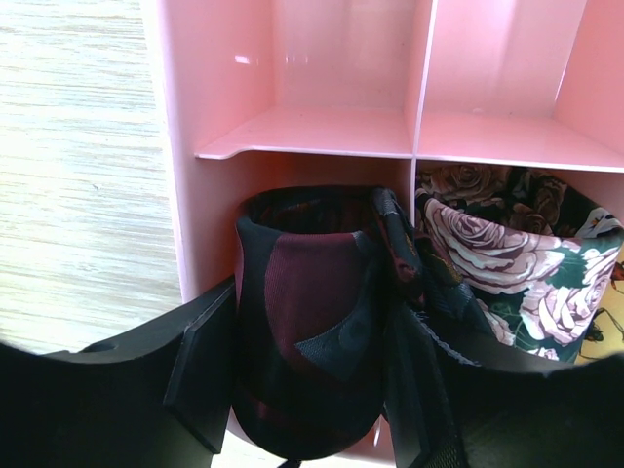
The camera's distance to the surface at (511, 22) comes out to 14 centimetres.
In the comparison between the surface at (255, 82) and the surface at (286, 279), the closer to the camera is the surface at (286, 279).
Comparing the surface at (333, 160) and the surface at (534, 122), the smaller distance from the camera belongs to the surface at (534, 122).
The estimated depth of the surface at (315, 363) from the camera is 10 centimetres.
The camera depth at the surface at (310, 351) is 10 centimetres.
The surface at (286, 279) and the surface at (255, 82) sit about 8 centimetres from each other.
